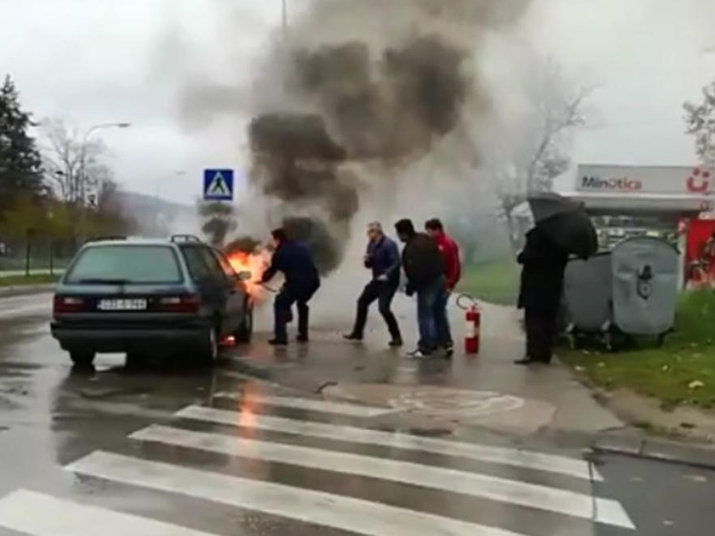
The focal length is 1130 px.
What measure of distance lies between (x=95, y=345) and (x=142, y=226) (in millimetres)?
38382

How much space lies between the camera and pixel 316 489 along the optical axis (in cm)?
676

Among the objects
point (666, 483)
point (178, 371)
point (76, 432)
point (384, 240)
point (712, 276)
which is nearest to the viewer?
point (666, 483)

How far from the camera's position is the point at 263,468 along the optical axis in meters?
7.37

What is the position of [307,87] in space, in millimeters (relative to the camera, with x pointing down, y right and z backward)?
(-3607, -998, -22474)

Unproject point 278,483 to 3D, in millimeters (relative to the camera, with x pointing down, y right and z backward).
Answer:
(1326, -487, -6930)

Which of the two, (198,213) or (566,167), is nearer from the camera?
(198,213)

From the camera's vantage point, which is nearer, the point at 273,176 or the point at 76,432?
the point at 76,432

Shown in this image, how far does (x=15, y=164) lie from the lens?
2731 inches

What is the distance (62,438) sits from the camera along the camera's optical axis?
27.3 ft

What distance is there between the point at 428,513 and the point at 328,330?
458 inches

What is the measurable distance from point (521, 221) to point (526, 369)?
13.1m

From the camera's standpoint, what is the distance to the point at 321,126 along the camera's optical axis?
2271 cm

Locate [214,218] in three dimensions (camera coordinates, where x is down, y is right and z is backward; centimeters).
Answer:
(-106, -306, -2396)

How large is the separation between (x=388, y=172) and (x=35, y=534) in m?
17.8

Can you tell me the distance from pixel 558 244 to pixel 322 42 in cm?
1005

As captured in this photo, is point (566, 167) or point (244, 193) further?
point (566, 167)

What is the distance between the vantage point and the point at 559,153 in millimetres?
33496

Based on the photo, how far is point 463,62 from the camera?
69.8 feet

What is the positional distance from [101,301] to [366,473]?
6143mm

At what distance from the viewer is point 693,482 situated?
7346 millimetres

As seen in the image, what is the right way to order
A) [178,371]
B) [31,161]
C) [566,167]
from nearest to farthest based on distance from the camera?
[178,371], [566,167], [31,161]

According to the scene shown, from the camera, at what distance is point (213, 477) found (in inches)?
278
